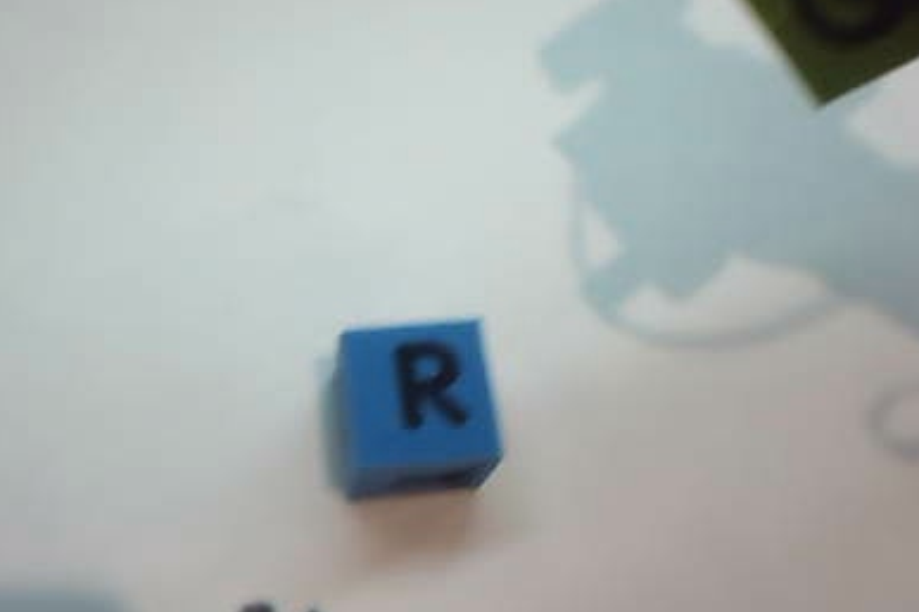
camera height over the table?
It's 400 mm up.
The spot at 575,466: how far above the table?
It's 0 mm up.
